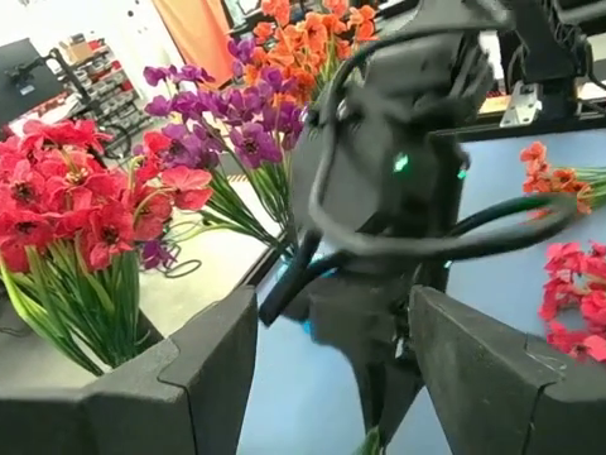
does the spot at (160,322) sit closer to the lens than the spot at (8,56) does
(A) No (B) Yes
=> B
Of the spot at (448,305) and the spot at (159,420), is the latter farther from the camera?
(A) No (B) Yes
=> A
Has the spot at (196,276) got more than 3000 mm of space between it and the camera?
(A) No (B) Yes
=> A
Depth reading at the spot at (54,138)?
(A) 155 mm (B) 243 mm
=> B
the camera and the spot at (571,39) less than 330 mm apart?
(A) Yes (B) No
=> B
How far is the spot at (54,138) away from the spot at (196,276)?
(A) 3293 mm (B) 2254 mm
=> B
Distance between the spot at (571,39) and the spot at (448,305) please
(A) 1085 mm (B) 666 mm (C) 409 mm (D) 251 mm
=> B
